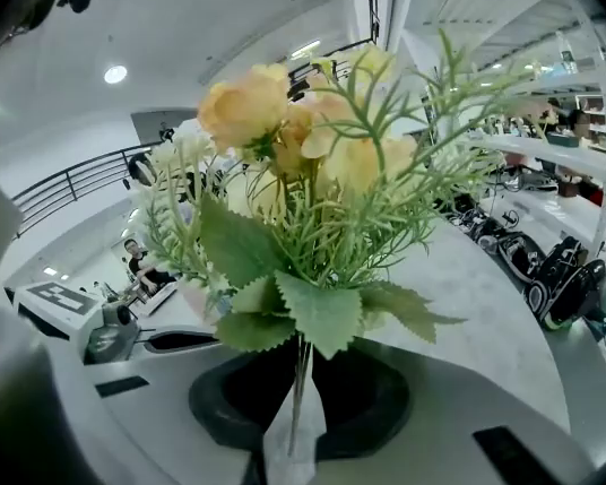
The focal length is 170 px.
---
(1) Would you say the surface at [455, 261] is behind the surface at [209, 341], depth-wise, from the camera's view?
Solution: Yes.
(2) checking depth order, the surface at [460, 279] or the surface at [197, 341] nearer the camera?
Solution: The surface at [197, 341].
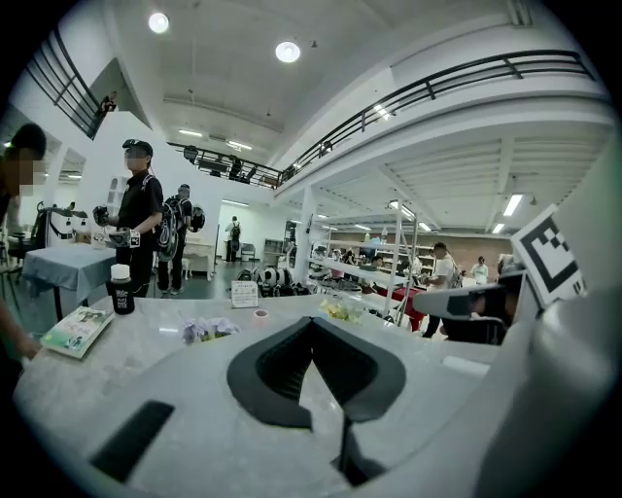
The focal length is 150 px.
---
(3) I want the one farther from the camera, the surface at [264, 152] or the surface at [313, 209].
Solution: The surface at [264, 152].
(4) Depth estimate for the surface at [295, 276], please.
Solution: Approximately 3.216 meters.
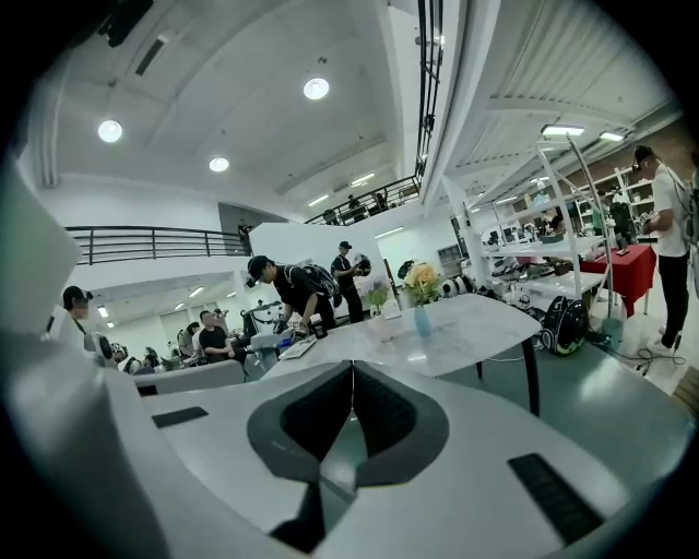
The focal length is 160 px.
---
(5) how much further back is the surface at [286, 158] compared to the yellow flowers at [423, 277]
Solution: Approximately 3.992 meters.
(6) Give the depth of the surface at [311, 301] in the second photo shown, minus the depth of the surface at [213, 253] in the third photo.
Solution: -3.222 meters.
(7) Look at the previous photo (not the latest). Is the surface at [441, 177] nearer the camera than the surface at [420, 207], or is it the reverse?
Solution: The surface at [441, 177].
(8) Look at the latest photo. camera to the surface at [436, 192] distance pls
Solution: Approximately 3.561 meters.
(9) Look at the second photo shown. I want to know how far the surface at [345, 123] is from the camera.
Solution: Approximately 2.582 meters.
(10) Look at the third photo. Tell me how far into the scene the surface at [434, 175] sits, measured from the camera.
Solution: Approximately 2.987 meters.
